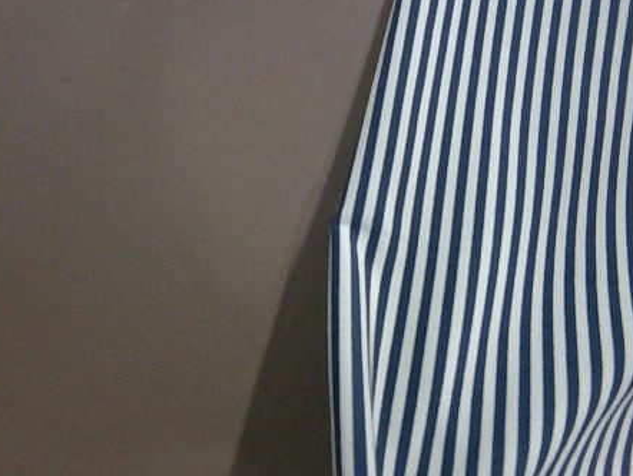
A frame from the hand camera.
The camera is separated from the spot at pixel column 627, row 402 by 210 mm.
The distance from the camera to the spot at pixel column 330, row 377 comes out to 196 mm.
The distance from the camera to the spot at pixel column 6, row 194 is 220 mm.
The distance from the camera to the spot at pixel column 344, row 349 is 196 mm.
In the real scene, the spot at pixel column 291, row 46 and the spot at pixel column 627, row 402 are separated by 159 mm, point to point.
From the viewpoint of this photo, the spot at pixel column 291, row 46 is 226 mm away.
